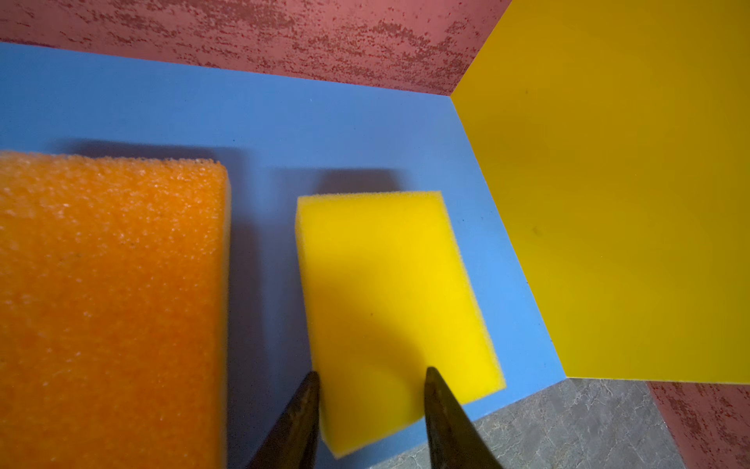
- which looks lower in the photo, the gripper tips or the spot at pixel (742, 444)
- In the photo, the spot at pixel (742, 444) appears lower than the gripper tips.
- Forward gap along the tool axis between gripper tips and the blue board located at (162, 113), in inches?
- Approximately 3.3 in.
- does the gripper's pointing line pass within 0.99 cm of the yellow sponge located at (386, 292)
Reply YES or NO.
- NO.
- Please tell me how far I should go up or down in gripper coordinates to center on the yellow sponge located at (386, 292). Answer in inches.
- The up/down offset of the yellow sponge located at (386, 292) from the tool axis, in the end effector's frame, is 0.9 in up.
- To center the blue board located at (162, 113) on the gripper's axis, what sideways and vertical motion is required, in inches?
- The in-plane displacement from the gripper axis to the blue board located at (162, 113) amounts to 4.1 in to the left and 3.1 in up.
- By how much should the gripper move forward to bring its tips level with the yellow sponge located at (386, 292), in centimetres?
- 2.0 cm.
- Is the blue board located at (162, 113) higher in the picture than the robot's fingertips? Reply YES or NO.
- YES.
